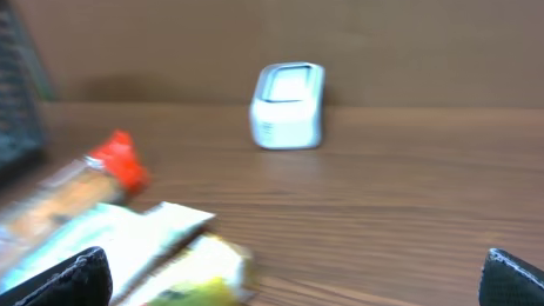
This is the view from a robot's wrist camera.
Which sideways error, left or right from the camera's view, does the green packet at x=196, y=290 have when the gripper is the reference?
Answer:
left
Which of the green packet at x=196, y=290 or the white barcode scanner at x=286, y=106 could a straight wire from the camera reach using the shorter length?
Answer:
the green packet
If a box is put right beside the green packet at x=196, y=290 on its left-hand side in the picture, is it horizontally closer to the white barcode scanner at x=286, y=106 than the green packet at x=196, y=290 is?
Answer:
no
